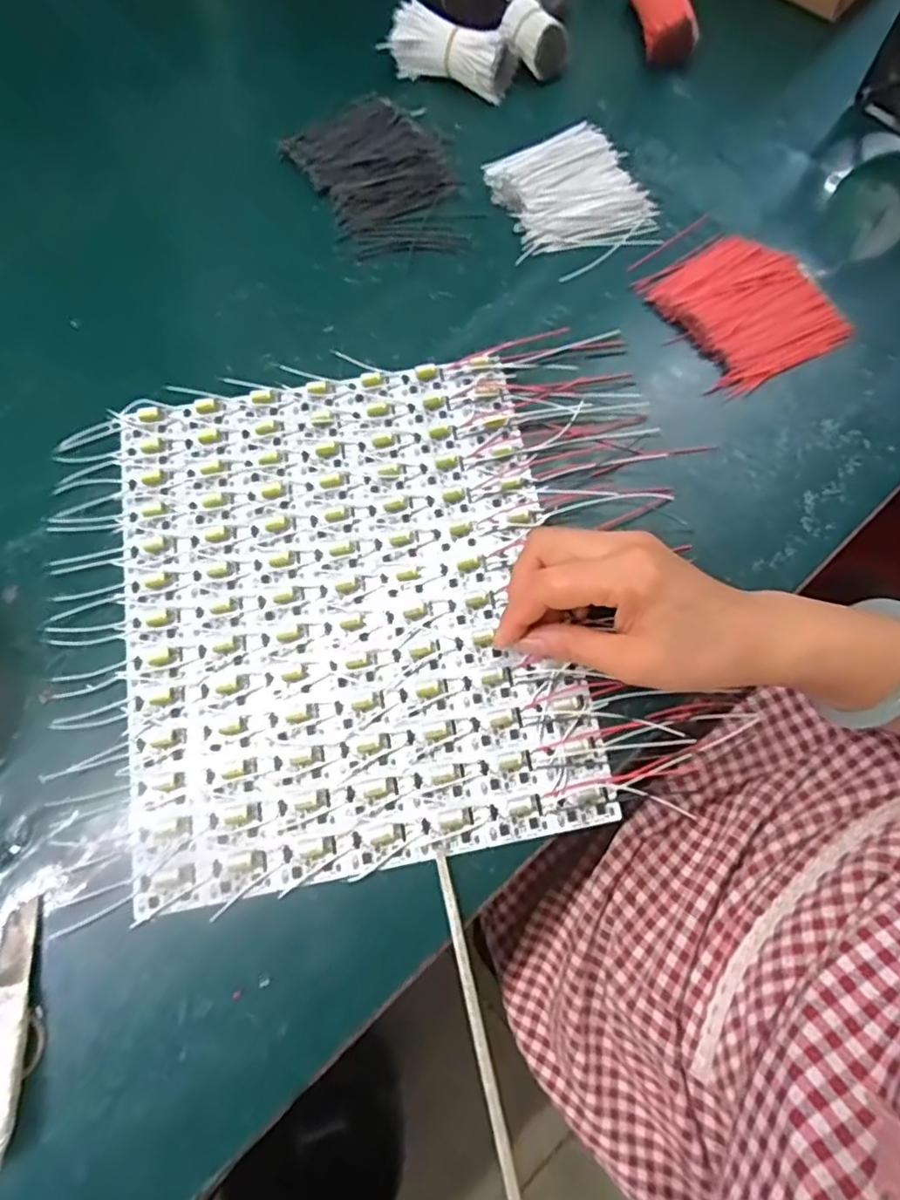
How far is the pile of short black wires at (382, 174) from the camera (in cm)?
45.7
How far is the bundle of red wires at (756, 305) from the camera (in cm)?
41.4
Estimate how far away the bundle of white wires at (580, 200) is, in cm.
44.9
